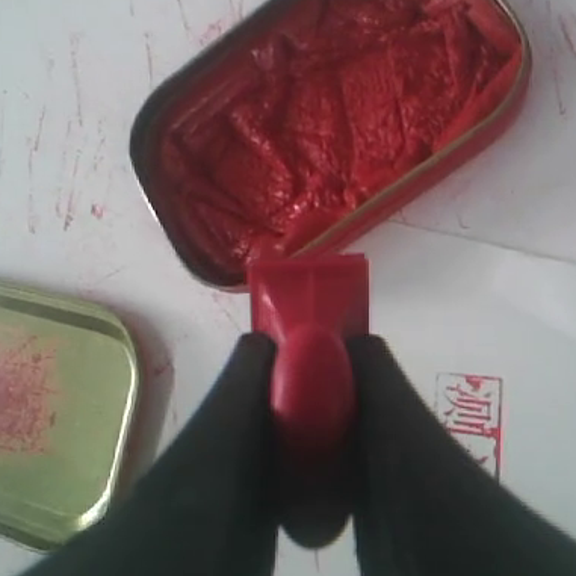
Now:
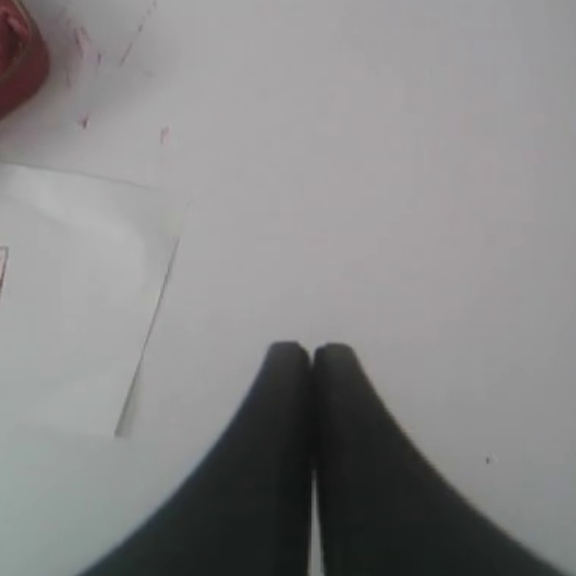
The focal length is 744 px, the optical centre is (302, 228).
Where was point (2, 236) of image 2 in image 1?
[490, 360]
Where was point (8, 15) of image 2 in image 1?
[468, 7]
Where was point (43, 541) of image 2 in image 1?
out of view
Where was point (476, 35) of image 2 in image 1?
out of view
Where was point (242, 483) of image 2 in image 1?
on the gripper
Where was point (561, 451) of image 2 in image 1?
out of view
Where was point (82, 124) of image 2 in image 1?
out of view
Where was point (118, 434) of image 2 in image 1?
out of view
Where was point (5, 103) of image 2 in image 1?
[473, 148]
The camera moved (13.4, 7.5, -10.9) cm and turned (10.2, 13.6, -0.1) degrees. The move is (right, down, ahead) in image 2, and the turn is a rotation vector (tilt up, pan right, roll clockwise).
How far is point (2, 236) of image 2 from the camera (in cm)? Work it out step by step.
Match in image 1: (490, 360)
Lens distortion: small
With the camera's turn undone = (490, 360) rotated by (-10.2, -13.6, 0.1) degrees = (313, 497)
Disparity in x = 313 - 2 = 311 px
Pixels from centre = 313 - 302 = 11 px
Depth = (focal length * move right - pixels from centre * move ahead) / disparity = (744 * 13.4 - 11 * (-10.9)) / 311 = (9969.6 - (-119.9)) / 311 = 10089.5 / 311 = 32.4 cm
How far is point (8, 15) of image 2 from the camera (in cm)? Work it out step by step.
Match in image 1: (468, 7)
Lens distortion: small
With the camera's turn undone = (468, 7) rotated by (-10.2, -13.6, 0.1) degrees = (286, 149)
Disparity in x = 286 - 8 = 278 px
Pixels from centre = 286 - 302 = -16 px
Depth = (focal length * move right - pixels from centre * move ahead) / disparity = (744 * 13.4 - (-16) * (-10.9)) / 278 = (9969.6 - 174.4) / 278 = 9795.2 / 278 = 35.2 cm
